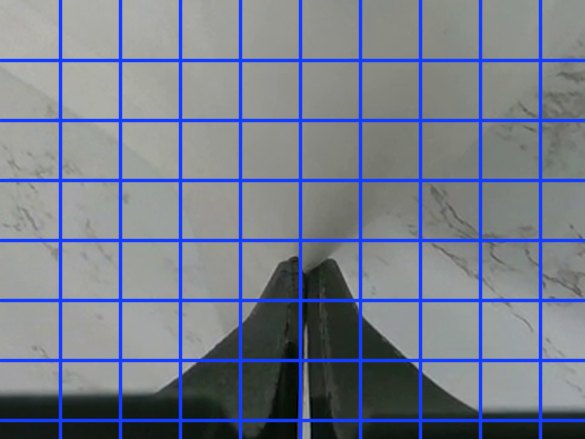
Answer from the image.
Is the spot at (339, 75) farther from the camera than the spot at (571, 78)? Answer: Yes
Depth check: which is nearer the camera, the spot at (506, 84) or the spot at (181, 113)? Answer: The spot at (506, 84)
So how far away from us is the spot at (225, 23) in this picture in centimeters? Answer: 16.7 centimetres
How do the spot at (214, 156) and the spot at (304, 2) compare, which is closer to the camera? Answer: The spot at (304, 2)
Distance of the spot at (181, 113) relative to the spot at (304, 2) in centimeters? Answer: 5.4 centimetres
